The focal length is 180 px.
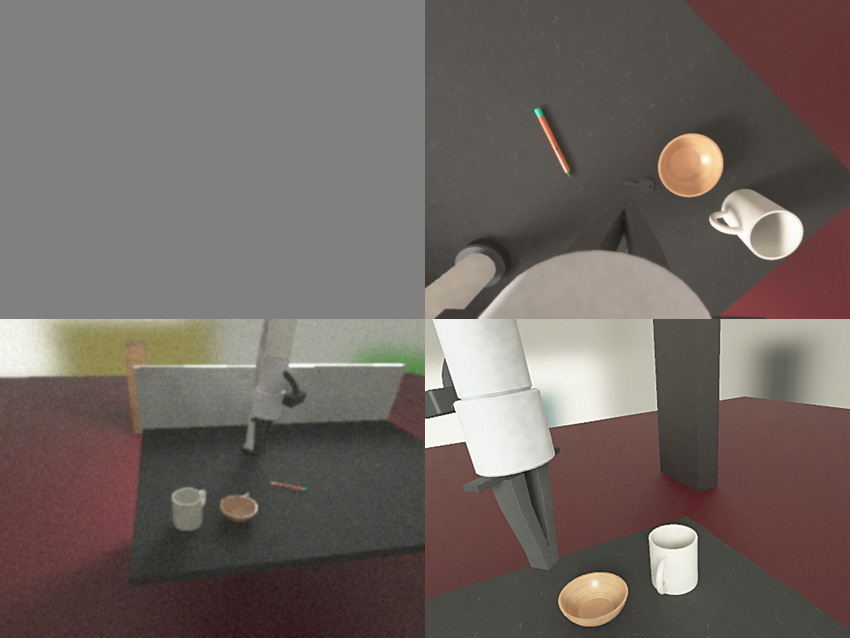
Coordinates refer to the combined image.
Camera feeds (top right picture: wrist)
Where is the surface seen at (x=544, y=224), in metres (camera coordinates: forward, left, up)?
(0.338, 0.171, -0.119)

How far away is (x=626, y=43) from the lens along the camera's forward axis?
0.278m

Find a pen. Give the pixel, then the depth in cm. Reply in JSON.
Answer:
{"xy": [553, 141], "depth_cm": 29.9}

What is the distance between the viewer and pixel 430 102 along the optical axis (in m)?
0.295

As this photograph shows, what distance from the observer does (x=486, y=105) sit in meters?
0.296

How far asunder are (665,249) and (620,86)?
301mm

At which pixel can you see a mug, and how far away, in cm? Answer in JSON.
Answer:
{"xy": [767, 231], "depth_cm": 30.3}

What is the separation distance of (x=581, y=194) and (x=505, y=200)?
5.37 inches

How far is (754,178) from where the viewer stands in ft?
1.053

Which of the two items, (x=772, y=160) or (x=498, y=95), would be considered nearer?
(x=498, y=95)

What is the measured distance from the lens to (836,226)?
1.014 m

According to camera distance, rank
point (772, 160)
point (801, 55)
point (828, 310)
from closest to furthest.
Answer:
point (772, 160) → point (801, 55) → point (828, 310)

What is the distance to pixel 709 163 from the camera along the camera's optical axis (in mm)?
302

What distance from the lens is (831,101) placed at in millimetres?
884

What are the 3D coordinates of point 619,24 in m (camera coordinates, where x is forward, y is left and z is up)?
(0.273, 0.027, 0.199)

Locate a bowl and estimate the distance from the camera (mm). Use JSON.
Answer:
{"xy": [690, 164], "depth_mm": 312}

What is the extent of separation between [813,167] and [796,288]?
1251 mm

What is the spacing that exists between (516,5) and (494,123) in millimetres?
176

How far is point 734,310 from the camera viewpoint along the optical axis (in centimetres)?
112.6

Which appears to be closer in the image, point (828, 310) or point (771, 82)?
point (771, 82)
